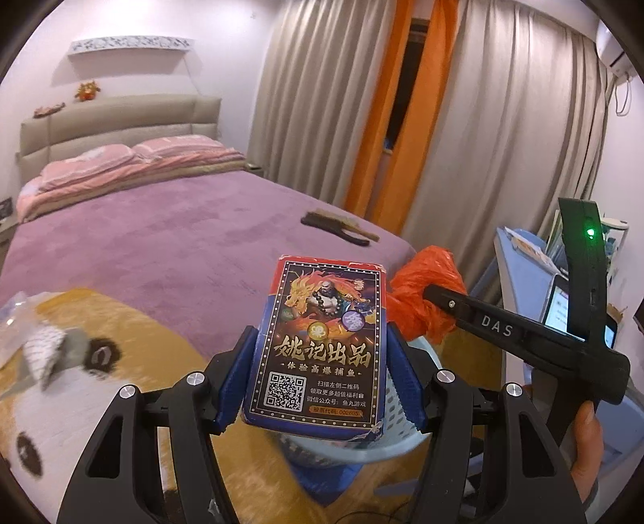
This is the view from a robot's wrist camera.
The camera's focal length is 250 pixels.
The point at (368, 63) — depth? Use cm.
138.9 centimetres

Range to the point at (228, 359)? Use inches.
3.5 inches

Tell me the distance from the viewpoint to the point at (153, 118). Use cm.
136.5 centimetres

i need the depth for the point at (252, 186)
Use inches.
55.9 inches

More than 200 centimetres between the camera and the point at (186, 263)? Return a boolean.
False

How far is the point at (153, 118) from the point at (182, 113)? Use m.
0.281 metres

